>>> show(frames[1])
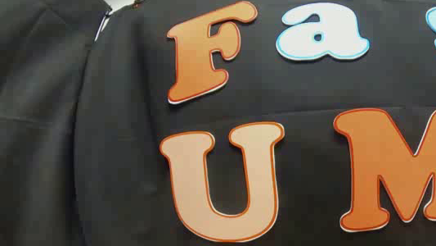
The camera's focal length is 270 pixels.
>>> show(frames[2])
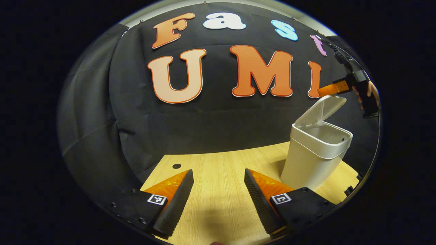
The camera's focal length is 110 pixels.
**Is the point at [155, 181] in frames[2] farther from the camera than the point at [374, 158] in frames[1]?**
No.

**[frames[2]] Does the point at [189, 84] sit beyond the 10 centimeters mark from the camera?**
Yes.

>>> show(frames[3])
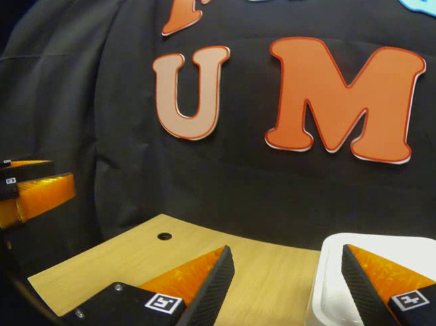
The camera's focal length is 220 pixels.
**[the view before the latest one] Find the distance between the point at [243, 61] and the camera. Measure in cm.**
Around 20.4 centimeters.

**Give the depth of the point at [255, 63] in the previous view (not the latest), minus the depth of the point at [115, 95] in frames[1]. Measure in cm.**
-53.1 centimeters.

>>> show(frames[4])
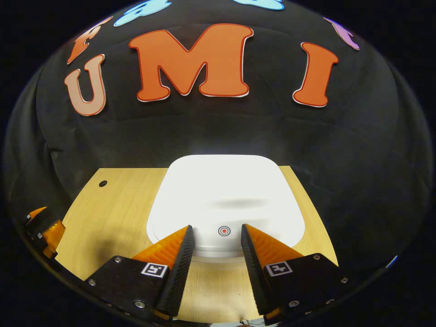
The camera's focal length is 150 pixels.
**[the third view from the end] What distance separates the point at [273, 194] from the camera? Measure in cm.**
Around 6.7 centimeters.

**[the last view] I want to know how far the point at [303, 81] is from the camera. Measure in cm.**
Around 32.8 centimeters.

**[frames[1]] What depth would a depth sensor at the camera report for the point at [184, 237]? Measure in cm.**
Around 56.5 centimeters.

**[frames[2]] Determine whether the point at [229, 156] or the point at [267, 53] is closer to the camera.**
The point at [267, 53].

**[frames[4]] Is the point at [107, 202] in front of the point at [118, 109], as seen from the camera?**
No.

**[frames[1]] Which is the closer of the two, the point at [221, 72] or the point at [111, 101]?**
The point at [221, 72].

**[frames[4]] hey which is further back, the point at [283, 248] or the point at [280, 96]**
The point at [280, 96].

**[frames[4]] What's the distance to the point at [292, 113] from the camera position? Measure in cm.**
Around 42.2 centimeters.

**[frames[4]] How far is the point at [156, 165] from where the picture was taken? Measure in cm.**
Around 61.0 centimeters.

